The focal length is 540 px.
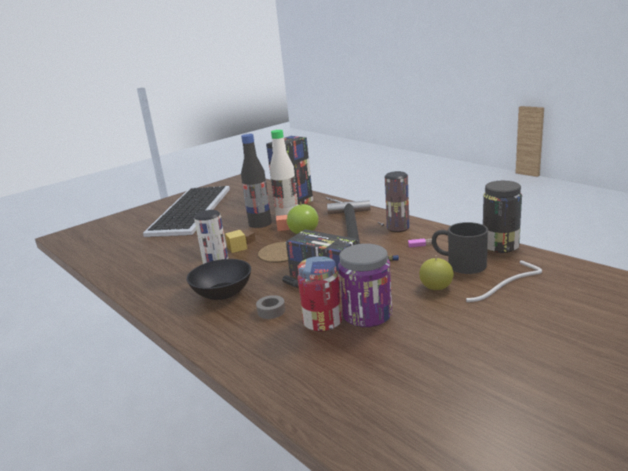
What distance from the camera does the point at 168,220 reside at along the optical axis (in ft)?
4.687

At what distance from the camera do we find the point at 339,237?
1.063 metres

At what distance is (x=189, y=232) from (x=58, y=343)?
1421 mm

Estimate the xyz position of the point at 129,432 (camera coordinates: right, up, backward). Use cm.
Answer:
(-62.8, -66.8, -183.5)

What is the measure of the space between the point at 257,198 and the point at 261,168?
0.242ft

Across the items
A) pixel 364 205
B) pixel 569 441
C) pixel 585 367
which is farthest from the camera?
pixel 364 205

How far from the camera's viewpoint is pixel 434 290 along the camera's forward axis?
3.242 feet

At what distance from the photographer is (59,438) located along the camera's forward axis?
6.037 ft

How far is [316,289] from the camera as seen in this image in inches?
33.94

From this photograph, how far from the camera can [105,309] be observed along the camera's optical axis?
2656 millimetres

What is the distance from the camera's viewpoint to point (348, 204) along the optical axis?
138.5cm

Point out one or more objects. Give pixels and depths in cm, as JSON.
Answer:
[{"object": "bottle", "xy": [254, 186], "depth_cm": 132.1}, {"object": "block", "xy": [235, 241], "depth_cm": 122.9}, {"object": "bowl", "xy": [220, 277], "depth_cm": 109.5}]

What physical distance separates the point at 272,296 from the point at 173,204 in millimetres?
691

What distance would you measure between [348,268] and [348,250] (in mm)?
46

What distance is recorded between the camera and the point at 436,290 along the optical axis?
0.979 m

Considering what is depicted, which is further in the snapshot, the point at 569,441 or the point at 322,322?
the point at 322,322

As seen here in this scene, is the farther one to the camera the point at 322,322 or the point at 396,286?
the point at 396,286

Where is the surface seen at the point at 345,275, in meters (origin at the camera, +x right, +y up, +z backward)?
(0.050, -0.064, -0.872)
